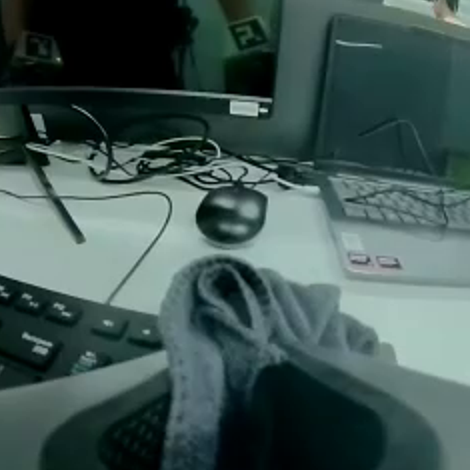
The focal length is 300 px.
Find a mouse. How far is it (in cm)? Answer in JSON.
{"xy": [231, 213], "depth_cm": 24.0}
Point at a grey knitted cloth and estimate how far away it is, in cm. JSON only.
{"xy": [231, 315], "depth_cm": 9.8}
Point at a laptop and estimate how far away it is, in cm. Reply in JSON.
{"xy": [417, 117], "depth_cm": 36.1}
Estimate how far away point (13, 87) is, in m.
0.231
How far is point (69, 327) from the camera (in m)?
0.121
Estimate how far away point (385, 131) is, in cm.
37.4
